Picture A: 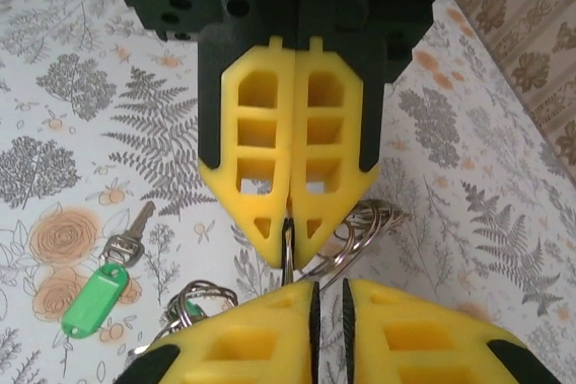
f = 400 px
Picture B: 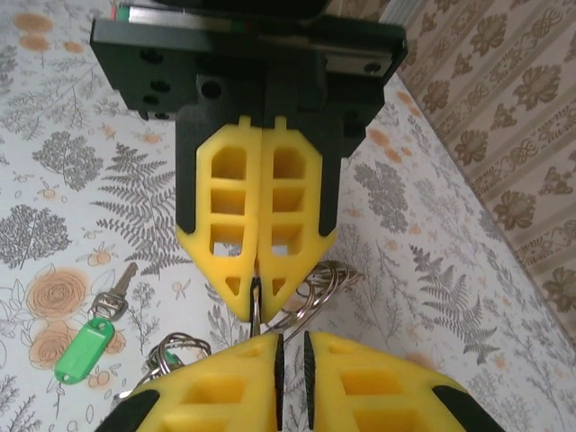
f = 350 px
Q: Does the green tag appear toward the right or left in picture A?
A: left
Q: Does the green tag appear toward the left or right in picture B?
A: left
